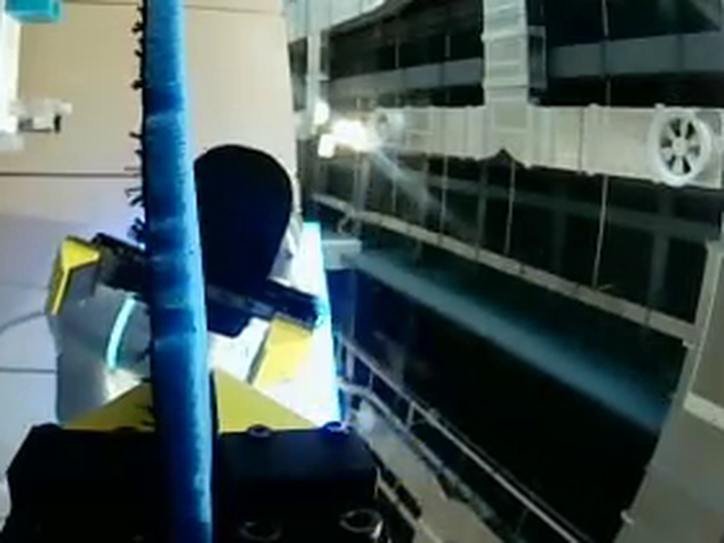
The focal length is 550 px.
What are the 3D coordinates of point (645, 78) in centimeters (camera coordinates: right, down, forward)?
(221.1, -124.8, 353.7)

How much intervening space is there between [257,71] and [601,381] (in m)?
3.281

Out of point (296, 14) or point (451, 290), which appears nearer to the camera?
point (451, 290)

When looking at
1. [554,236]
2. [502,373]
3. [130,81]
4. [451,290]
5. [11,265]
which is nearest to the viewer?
[11,265]

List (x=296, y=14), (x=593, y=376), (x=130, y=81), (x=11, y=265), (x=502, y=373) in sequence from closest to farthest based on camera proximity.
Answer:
(x=11, y=265) < (x=130, y=81) < (x=593, y=376) < (x=502, y=373) < (x=296, y=14)

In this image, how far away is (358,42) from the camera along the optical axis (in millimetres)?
5898

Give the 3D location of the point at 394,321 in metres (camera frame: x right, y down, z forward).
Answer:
(0.367, 0.554, 6.018)

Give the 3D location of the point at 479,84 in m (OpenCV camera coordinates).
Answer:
(1.137, -1.624, 4.730)

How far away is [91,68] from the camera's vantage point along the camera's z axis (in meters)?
1.933

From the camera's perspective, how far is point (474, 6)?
4.572m

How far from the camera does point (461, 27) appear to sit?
475.5 cm

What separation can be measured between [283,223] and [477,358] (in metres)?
5.007

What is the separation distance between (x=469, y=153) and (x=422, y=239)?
117.8 cm

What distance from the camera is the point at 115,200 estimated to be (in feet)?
6.666

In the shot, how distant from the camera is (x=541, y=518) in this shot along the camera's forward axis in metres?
4.491

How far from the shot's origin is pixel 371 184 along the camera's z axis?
6176mm

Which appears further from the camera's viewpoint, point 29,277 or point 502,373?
point 502,373

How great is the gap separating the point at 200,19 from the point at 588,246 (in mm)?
3425

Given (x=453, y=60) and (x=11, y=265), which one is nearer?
(x=11, y=265)

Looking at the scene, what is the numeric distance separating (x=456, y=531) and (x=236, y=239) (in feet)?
19.103

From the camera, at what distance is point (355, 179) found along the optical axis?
250.31 inches

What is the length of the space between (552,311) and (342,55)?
3.797 m

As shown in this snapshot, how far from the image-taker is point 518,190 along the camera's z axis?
469.5 cm
